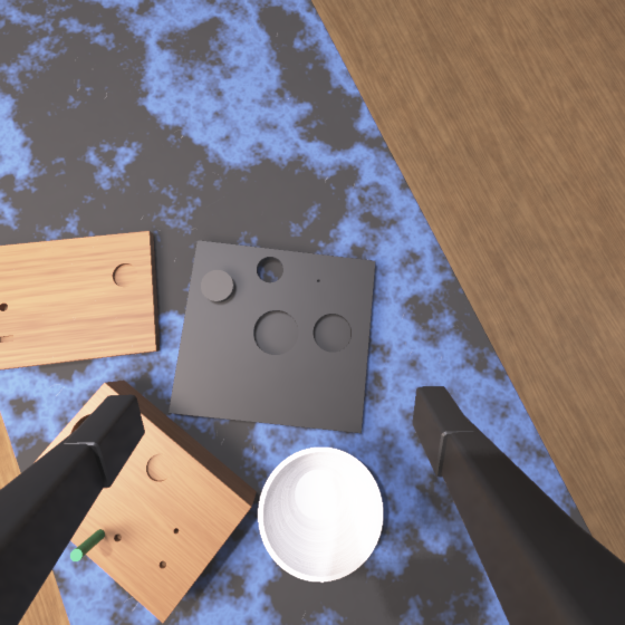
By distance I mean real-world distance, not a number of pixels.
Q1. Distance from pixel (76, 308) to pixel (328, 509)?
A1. 370 millimeters

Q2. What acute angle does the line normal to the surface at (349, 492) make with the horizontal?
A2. 42°

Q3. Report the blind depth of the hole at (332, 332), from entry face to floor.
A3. 8 millimeters

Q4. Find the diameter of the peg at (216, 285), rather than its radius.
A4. 38 millimeters

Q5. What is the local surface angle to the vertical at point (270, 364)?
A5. 90°

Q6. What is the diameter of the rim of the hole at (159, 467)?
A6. 27 millimeters

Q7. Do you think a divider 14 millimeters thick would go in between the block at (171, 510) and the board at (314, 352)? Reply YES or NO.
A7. NO

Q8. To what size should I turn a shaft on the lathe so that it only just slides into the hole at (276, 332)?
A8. 53 millimeters

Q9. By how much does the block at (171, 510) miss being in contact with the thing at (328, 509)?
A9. 13 millimeters

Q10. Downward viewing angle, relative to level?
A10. 81°

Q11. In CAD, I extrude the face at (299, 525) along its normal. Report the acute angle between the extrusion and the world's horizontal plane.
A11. 42°

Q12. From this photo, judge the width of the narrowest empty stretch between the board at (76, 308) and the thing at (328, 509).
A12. 190 millimeters

